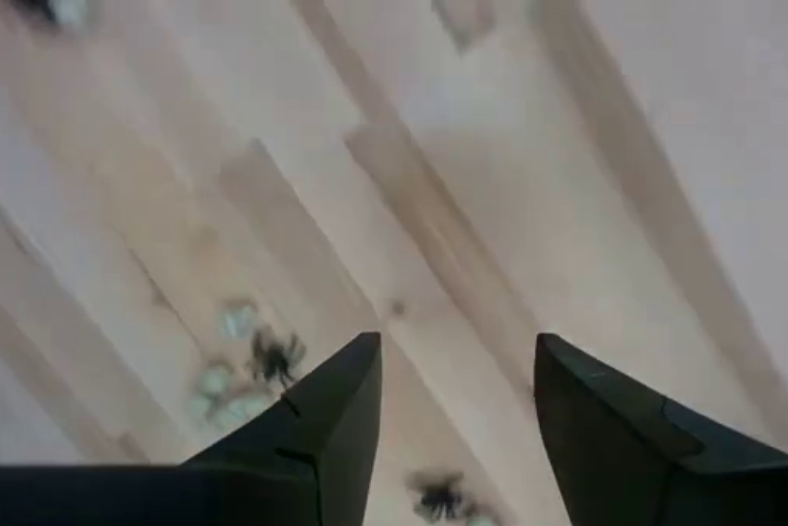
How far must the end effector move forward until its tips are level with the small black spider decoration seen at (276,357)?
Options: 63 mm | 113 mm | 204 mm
113 mm
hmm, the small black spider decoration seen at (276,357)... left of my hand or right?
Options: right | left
left
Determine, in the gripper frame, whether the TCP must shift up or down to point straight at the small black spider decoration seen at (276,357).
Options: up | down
down
